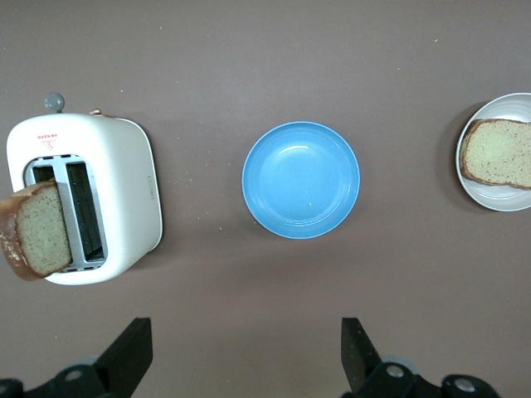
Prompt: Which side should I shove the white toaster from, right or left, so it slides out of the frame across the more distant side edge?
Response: left

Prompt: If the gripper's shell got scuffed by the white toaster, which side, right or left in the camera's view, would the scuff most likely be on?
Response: left

